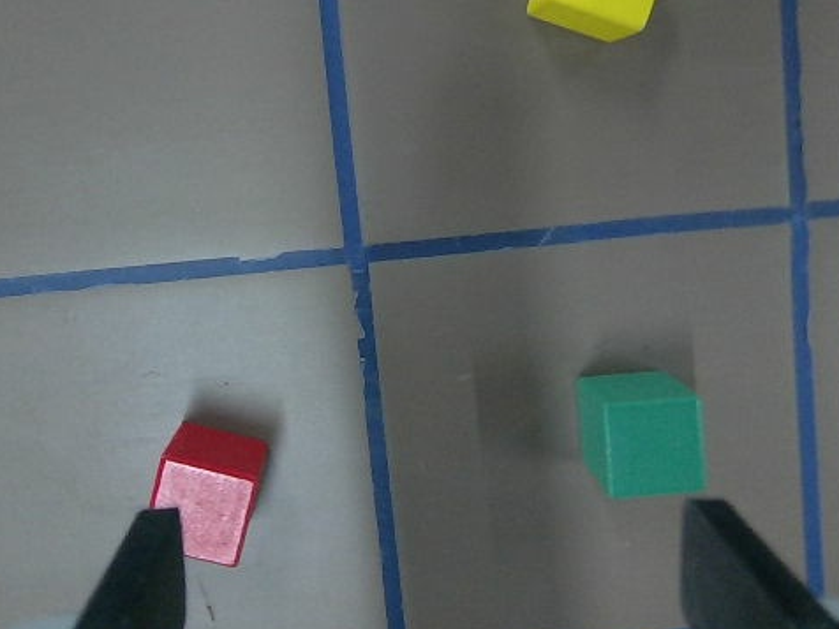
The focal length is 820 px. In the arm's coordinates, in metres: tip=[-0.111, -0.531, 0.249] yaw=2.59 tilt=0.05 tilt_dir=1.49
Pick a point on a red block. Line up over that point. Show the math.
Red block: pixel (210, 471)
Going straight down, the gripper lands at: (376, 268)
Gap right in the picture: about -0.081 m
Gap up in the picture: about -0.092 m
Picture right, in the arm's axes = (cos(yaw), sin(yaw)) = (cos(2.59), sin(2.59)) = (-0.852, 0.524)
Picture up, in the arm's axes = (-sin(yaw), cos(yaw)) = (-0.524, -0.852)
Move = gap right * picture right + gap up * picture up = -0.081 * (-0.852, 0.524) + (-0.092) * (-0.524, -0.852) = (0.117, 0.036) m
Target = tip + move = (-0.111, -0.531) + (0.117, 0.036) = (0.006, -0.495) m
Length of the move = sqrt(0.117^2 + 0.036^2) = 0.122 m
Already lined up (within 0.02 m)? 0.122 >= 0.02, so no
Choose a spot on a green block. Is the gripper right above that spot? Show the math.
Green block: pixel (642, 418)
Going straight down, the gripper lands at: (376, 268)
Gap right in the picture: about 0.126 m
Gap up in the picture: about -0.068 m
Picture right, in the arm's axes = (cos(yaw), sin(yaw)) = (cos(2.59), sin(2.59)) = (-0.852, 0.524)
Picture up, in the arm's axes = (-sin(yaw), cos(yaw)) = (-0.524, -0.852)
Move = gap right * picture right + gap up * picture up = 0.126 * (-0.852, 0.524) + (-0.068) * (-0.524, -0.852) = (-0.072, 0.124) m
Target = tip + move = (-0.111, -0.531) + (-0.072, 0.124) = (-0.183, -0.407) m
Length of the move = sqrt((-0.072)^2 + 0.124^2) = 0.143 m
Lined up (within 0.02 m)? 0.143 >= 0.02, so no
